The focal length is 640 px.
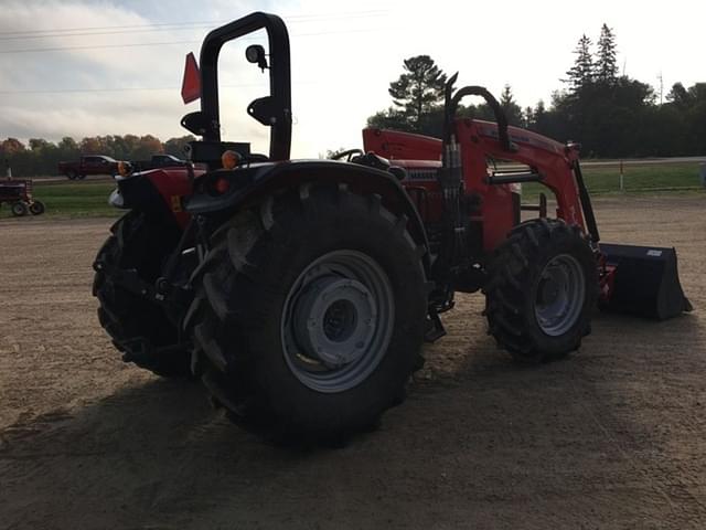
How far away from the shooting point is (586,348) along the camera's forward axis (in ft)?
17.1

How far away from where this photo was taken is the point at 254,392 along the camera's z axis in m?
2.99

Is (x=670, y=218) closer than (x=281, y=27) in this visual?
No

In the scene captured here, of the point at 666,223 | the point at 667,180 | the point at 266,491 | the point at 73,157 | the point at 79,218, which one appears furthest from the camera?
the point at 73,157

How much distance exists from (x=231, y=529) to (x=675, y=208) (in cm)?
1663

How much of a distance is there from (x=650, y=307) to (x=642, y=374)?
159cm

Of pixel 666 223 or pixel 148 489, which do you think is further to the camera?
pixel 666 223

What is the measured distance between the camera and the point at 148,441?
3.68m

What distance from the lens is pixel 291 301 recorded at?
11.0 ft

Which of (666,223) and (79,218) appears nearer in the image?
(666,223)

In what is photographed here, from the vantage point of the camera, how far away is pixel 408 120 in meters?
55.6

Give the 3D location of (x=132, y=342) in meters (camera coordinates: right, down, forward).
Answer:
(-1.37, 0.48, 3.96)

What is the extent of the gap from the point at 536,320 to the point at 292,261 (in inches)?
91.9

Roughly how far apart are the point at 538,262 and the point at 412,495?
7.43 feet

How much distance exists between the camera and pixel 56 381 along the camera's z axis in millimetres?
4695

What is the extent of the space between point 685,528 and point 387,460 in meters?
1.37

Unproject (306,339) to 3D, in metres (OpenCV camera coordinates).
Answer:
(-0.25, 0.39, 3.36)

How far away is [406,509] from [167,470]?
129cm

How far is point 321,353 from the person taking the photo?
3.38 m

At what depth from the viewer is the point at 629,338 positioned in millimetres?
5414

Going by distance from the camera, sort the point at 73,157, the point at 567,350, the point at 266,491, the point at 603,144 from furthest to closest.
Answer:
the point at 603,144 > the point at 73,157 > the point at 567,350 > the point at 266,491

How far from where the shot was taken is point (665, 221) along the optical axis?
13664 mm

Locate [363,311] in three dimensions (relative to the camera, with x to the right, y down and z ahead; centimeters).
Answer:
(6, 26, 353)
